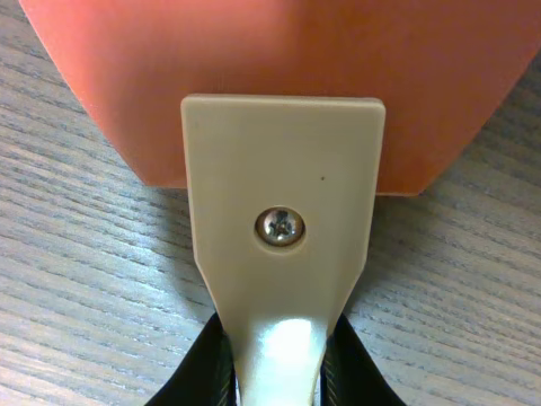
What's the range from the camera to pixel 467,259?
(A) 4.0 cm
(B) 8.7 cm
(B)
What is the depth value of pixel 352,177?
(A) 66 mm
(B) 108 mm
(A)
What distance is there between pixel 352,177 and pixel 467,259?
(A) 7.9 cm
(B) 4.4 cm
(B)
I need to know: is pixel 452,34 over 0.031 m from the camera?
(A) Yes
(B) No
(A)
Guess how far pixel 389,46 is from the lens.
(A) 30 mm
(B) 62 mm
(B)
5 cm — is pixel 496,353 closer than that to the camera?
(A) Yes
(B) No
(B)
